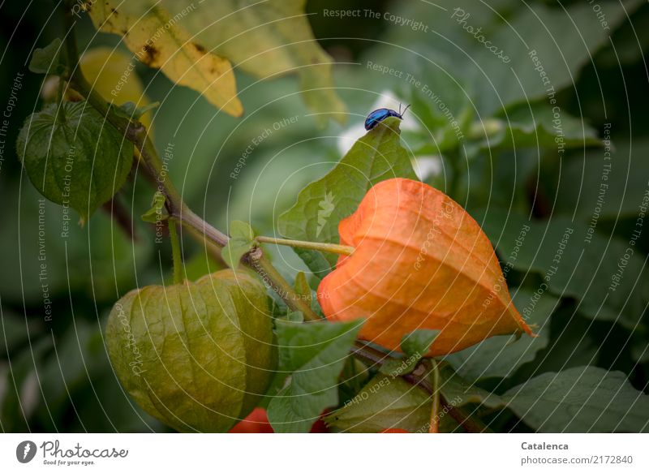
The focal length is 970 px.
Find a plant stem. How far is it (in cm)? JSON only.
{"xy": [214, 233], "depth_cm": 23.0}
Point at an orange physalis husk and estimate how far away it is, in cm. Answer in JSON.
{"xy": [419, 271], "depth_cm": 21.3}
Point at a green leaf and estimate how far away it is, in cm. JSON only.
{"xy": [344, 191], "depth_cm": 23.7}
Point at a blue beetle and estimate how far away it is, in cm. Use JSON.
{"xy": [383, 116], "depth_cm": 23.5}
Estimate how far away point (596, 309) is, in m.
0.29
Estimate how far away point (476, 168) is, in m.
0.34
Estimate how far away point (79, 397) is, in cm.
32.2
